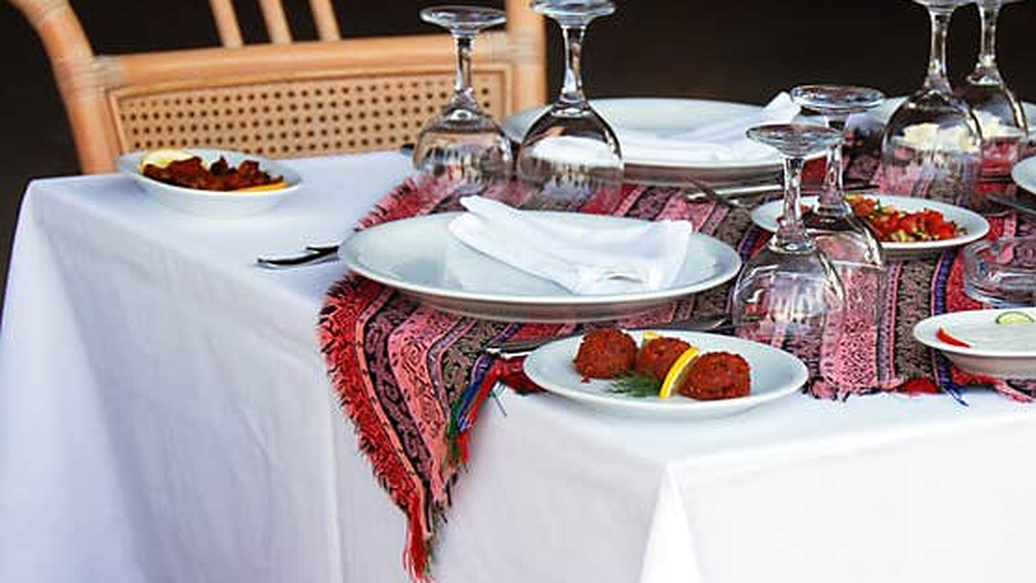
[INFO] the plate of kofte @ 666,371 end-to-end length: 0.18 meters
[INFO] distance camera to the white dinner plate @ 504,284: 2.35 meters
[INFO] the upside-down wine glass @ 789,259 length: 0.15 meters
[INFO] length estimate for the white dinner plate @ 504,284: 0.28 meters
